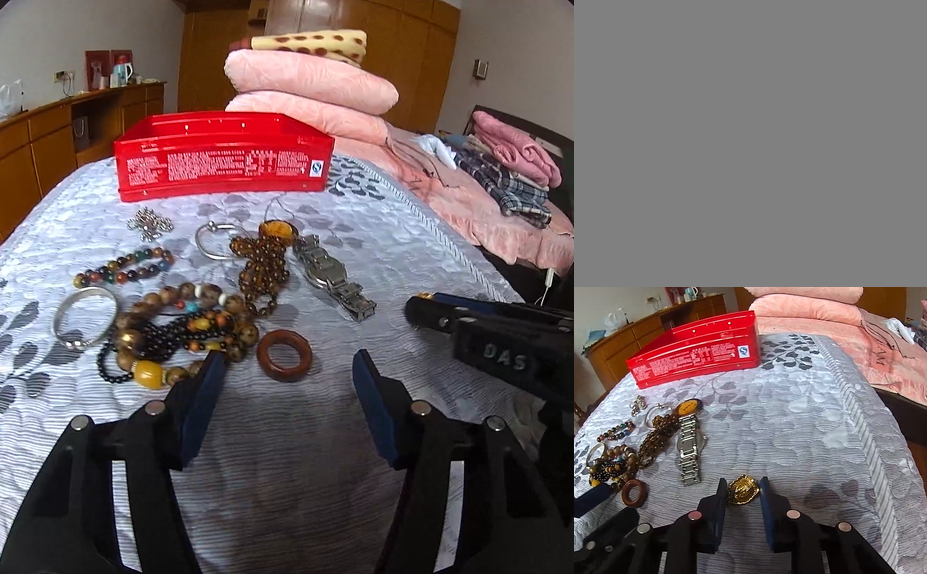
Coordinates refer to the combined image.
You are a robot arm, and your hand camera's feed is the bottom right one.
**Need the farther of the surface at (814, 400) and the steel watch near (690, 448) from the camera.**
The surface at (814, 400).

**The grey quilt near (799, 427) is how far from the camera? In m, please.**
0.163 meters.

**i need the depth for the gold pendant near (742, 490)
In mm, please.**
122 millimeters.

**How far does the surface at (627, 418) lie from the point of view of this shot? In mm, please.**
228 millimeters.

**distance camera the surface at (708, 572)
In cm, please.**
8.3 centimeters.

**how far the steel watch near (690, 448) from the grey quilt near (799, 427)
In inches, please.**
4.2 inches.

